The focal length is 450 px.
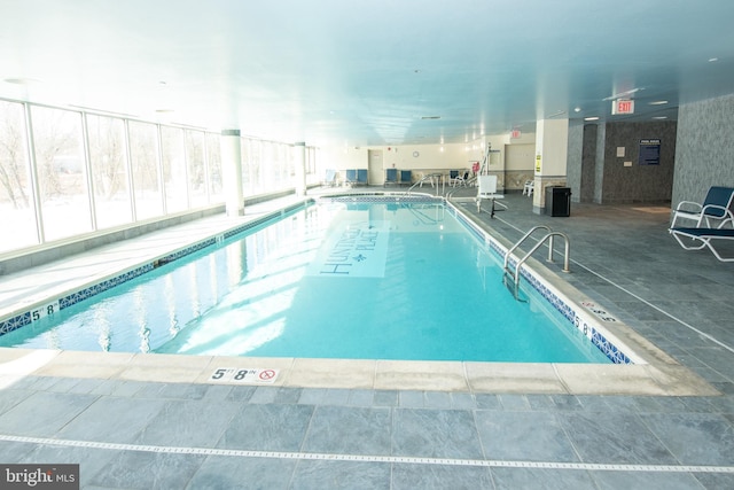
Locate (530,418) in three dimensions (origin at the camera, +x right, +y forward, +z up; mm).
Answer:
(805, 2215, -853)

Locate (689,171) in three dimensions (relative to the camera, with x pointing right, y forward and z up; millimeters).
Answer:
(5581, 7773, 1269)

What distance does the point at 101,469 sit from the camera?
6.23 feet

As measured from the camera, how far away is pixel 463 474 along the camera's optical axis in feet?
6.00

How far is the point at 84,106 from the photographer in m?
6.79

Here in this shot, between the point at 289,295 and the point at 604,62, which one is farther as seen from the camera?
the point at 289,295

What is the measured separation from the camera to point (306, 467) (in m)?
1.89

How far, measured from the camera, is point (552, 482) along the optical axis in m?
1.78

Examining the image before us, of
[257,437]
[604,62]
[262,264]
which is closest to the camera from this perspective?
[257,437]

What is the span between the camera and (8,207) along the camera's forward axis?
6.87 m

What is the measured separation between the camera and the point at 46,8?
2.68 m

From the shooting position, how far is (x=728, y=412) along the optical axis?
88.0 inches

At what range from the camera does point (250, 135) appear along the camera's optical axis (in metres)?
13.8

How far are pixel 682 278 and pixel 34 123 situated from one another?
334 inches

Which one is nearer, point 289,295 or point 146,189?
point 289,295

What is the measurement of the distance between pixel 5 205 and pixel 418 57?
662 centimetres

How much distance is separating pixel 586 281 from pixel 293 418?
353cm

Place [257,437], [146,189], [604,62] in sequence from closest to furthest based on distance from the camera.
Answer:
[257,437] < [604,62] < [146,189]

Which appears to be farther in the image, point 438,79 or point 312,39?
point 438,79

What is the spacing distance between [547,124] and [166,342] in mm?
8990

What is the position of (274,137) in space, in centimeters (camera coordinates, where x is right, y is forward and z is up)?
(-298, 1452, 348)

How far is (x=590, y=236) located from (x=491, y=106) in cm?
270

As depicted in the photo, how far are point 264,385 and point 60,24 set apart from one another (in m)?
2.71
